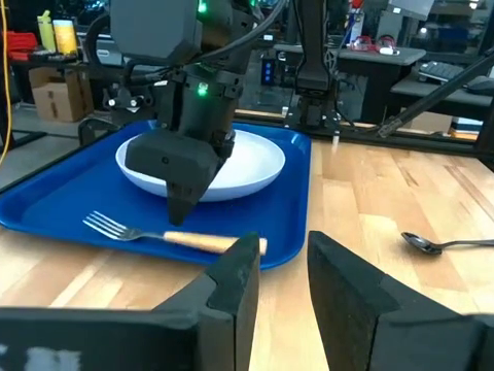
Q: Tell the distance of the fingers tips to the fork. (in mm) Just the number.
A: 243
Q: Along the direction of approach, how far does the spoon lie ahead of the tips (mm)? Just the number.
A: 235
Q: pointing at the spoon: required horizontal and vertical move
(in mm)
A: right: 194; down: 137
